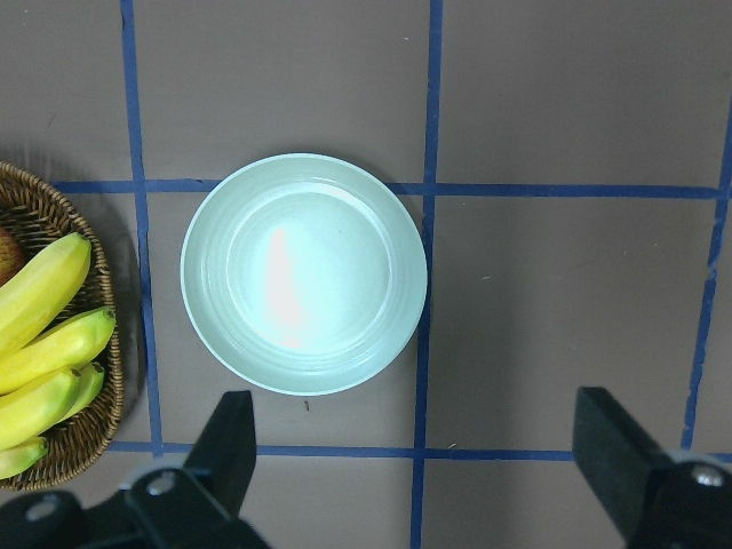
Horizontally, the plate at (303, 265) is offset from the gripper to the left.
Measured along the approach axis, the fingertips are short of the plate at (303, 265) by 0.29 m.
